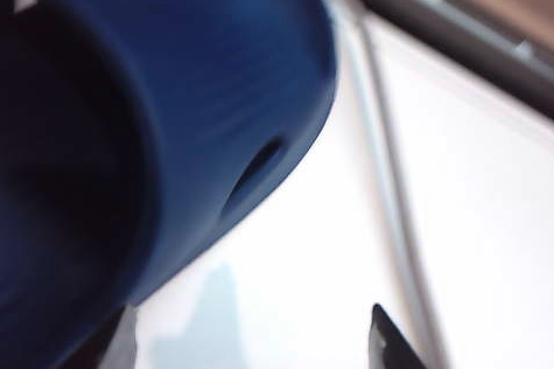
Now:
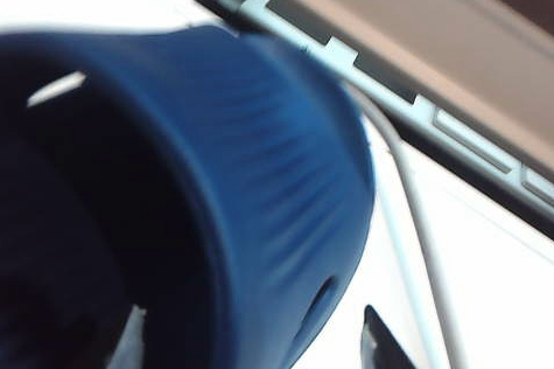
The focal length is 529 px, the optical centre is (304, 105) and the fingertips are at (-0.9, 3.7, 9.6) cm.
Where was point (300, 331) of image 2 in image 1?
[237, 189]
